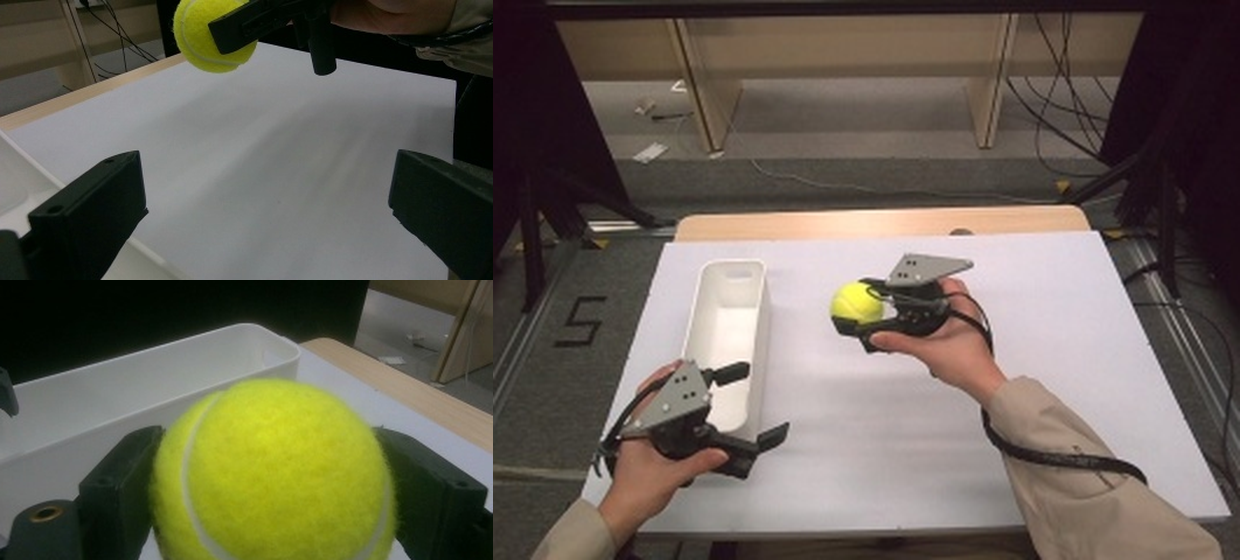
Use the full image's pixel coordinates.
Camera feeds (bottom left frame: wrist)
What distance is there between the bin at (110, 404) and the ball at (273, 490)? -> The ball at (273, 490) lies at a distance from the bin at (110, 404) of about 26.8 centimetres.
What distance is there between the spot at pixel (68, 515) and the spot at pixel (389, 508)? -> The spot at pixel (389, 508) lies at a distance from the spot at pixel (68, 515) of about 7.3 centimetres.
What distance is there between the spot at pixel (403, 296) and the spot at pixel (100, 494)? -> The spot at pixel (100, 494) lies at a distance from the spot at pixel (403, 296) of about 191.7 centimetres.
What distance is there between the spot at pixel (310, 521) and the spot at pixel (369, 470)? -> The spot at pixel (369, 470) lies at a distance from the spot at pixel (310, 521) of about 2.1 centimetres.
How far away from the viewer does the bin at (110, 404) sit? -> The bin at (110, 404) has a depth from the camera of 29.6 centimetres.
In this image, is the spot at pixel (310, 521) over 10 centimetres away from the camera? Yes or no? -> no
Is the ball at (273, 490) out past 10 centimetres from the camera? Yes or no? -> no
Can you tell how far the spot at pixel (351, 465) is from the camera? -> The z-distance from the camera to the spot at pixel (351, 465) is 7.3 centimetres.
